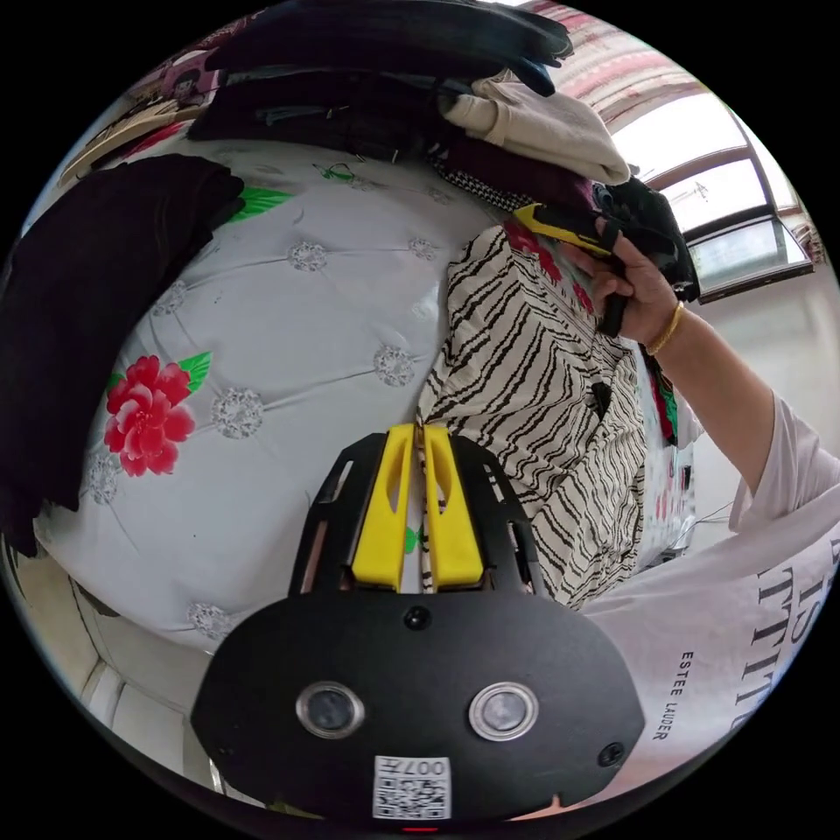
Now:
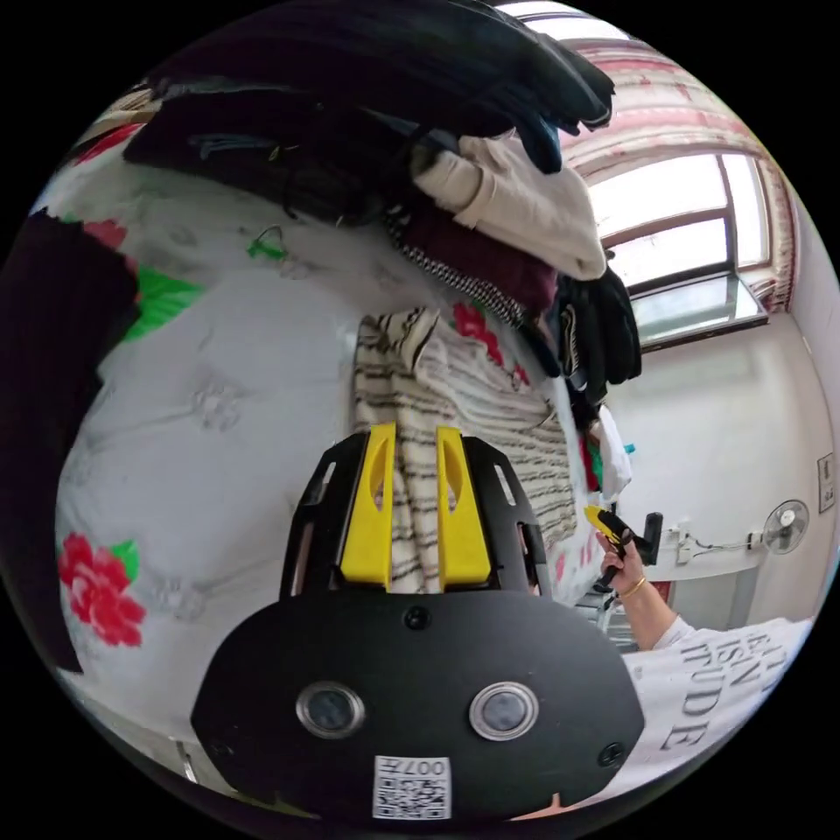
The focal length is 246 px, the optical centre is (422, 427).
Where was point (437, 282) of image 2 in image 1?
[484, 202]
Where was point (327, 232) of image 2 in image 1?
[386, 166]
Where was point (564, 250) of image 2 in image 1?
[586, 158]
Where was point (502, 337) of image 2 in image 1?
[557, 254]
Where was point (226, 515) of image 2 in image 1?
[306, 326]
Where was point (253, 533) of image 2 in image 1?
[329, 343]
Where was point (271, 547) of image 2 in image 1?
[345, 358]
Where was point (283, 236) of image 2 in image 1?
[349, 167]
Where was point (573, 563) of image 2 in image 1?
[650, 508]
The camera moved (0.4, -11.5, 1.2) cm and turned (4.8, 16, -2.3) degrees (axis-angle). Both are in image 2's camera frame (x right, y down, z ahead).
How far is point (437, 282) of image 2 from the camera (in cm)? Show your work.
Same point in image 1: (484, 202)
Lens distortion: too large to triangulate
Depth ≈ 32.0 cm
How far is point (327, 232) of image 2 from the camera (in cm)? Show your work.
Same point in image 1: (386, 166)
Lens distortion: too large to triangulate
Depth ≈ 19.9 cm
